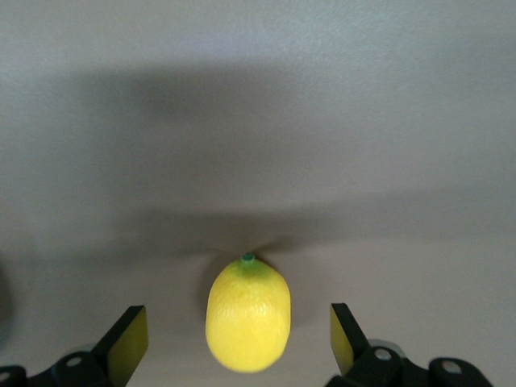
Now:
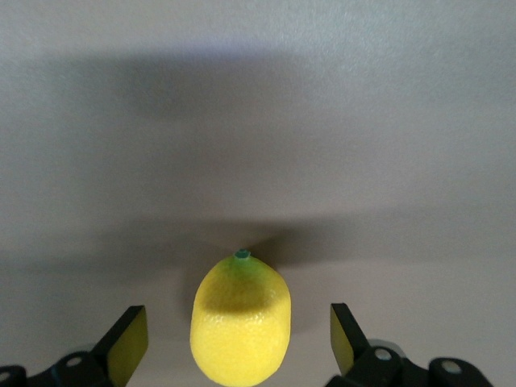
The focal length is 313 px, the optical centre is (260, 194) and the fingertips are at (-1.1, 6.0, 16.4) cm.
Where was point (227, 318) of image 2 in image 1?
[237, 311]
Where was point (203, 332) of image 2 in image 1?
[217, 324]
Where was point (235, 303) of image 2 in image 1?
[243, 299]
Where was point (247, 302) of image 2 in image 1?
[253, 298]
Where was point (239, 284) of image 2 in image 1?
[246, 283]
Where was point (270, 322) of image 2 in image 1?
[273, 314]
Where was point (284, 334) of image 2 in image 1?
[285, 324]
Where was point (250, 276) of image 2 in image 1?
[255, 275]
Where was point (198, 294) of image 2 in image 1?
[212, 291]
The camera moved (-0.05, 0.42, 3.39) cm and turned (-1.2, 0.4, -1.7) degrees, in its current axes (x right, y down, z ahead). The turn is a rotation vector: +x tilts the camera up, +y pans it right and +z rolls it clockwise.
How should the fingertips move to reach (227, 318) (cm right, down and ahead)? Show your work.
Same point in image 1: (237, 311)
Lens distortion: small
With the camera's turn undone = (237, 311) rotated by (1.2, -0.4, 1.7) degrees = (232, 303)
Parallax in y = 303 - 318 = -15 px
Pixels from centre = 303 - 194 = 109 px
Depth = (focal length * move down - pixels from centre * move ahead) / parallax = (313 * 0.42 - 109 * 3.39) / (-15) = (131.46 - 369.51) / (-15) = -238.05 / (-15) = 15.9 cm
Right of the camera = (x - centre x) * depth / focal length = (227 - 260) * 15.9 / 313 = -1.7 cm
Down from the camera = (y - centre y) * depth / focal length = (318 - 194) * 15.9 / 313 = 6.3 cm
Offset = (right, down, depth) - fingertips = (-1.7, 6.3, 15.9) - (-1.1, 6.0, 16.4) = (-0.6, 0.3, -0.5) cm
Would the fingertips close on that exact spot? yes
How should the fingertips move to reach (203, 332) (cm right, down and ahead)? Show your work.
Same point in image 1: (217, 324)
Lens distortion: small
With the camera's turn undone = (217, 324) rotated by (1.2, -0.4, 1.7) degrees = (211, 315)
Parallax in y = 315 - 332 = -17 px
Pixels from centre = 315 - 194 = 121 px
Depth = (focal length * move down - pixels from centre * move ahead) / parallax = (313 * 0.42 - 121 * 3.39) / (-17) = (131.46 - 410.19) / (-17) = -278.73 / (-17) = 16.4 cm
Right of the camera = (x - centre x) * depth / focal length = (203 - 260) * 16.4 / 313 = -3.0 cm
Down from the camera = (y - centre y) * depth / focal length = (332 - 194) * 16.4 / 313 = 7.2 cm
Offset = (right, down, depth) - fingertips = (-3.0, 7.2, 16.4) - (-1.1, 6.0, 16.4) = (-1.9, 1.2, 0.0) cm
Would the fingertips close on that exact spot? maybe
